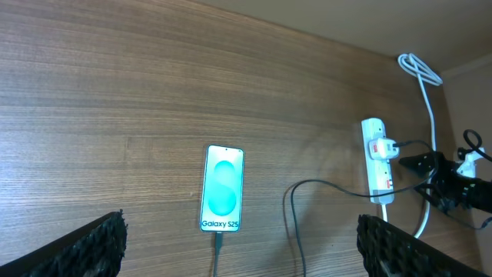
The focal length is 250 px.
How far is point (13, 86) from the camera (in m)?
0.348
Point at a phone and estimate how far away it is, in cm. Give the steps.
Location: (224, 161)
Edges: (219, 231), (224, 147)
Apparent span = √((224 − 219)² + (231 − 147)²) = 84 px
Physical span ≈ 14.4 cm
Distance from the camera = focal length × physical span / apparent span = 250 × 14.4 / 84 = 42.9 cm
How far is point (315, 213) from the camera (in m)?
0.514
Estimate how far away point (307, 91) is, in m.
0.575
